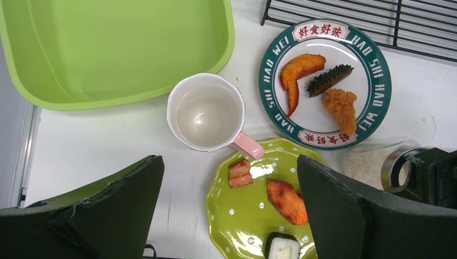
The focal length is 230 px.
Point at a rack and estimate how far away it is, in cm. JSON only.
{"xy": [410, 26], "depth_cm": 38.2}
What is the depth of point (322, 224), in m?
0.11
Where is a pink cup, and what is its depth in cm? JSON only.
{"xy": [205, 109], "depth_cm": 34.1}
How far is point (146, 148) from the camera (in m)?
0.35
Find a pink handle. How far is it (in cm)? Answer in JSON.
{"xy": [244, 144], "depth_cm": 25.6}
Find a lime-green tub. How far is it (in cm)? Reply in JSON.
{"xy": [100, 53], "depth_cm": 36.6}
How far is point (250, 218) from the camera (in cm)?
33.6
